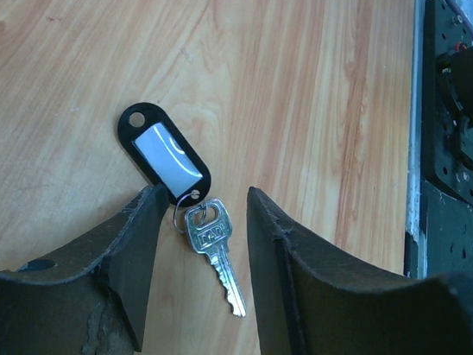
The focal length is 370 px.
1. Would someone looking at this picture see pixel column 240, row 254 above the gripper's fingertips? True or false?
false
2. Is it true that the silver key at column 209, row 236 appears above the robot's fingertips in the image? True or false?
false
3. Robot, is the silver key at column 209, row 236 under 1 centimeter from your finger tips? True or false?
false
